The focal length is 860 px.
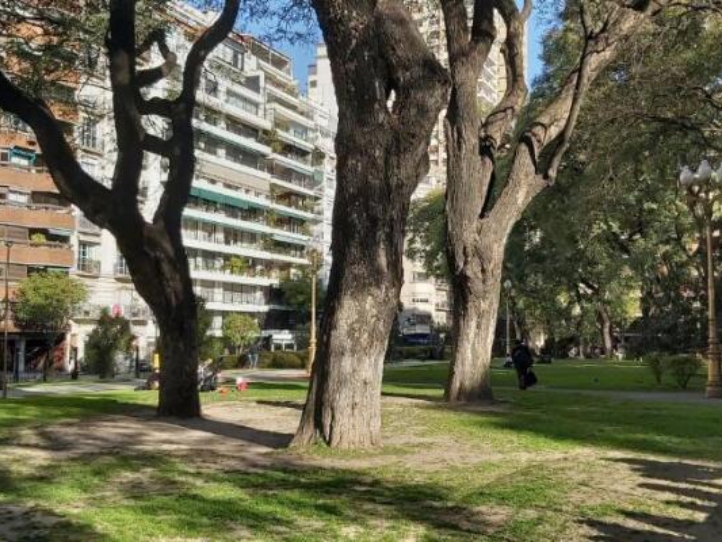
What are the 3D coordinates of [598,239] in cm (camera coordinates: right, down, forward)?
(1154, -155, 4174)

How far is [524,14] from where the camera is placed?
17.1 metres

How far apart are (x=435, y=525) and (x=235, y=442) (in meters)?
5.03

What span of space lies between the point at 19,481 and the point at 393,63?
229 inches

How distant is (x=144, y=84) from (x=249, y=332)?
5238 cm

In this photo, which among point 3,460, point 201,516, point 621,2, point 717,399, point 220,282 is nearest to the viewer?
point 201,516

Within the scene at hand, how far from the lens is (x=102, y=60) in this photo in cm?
2046

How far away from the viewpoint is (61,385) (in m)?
34.6

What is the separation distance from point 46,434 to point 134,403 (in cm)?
568

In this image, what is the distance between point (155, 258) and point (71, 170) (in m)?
1.79

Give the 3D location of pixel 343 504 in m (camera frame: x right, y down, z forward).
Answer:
(-0.14, 1.89, 6.93)

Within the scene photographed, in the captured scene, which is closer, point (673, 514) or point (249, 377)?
point (673, 514)

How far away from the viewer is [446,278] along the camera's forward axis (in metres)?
46.9

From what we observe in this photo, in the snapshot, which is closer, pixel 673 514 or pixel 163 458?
pixel 673 514

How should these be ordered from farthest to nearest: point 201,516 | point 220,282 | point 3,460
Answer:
point 220,282, point 3,460, point 201,516

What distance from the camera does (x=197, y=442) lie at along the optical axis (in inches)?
423

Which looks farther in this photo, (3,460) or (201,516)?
(3,460)

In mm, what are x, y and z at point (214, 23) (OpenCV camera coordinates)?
(-2610, -4410, 15299)

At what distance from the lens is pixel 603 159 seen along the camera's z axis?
2154cm

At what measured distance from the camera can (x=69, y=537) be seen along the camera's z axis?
5681 mm

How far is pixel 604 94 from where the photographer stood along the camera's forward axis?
20.7 meters

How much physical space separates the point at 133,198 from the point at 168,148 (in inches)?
55.9

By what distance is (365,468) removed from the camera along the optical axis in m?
8.78
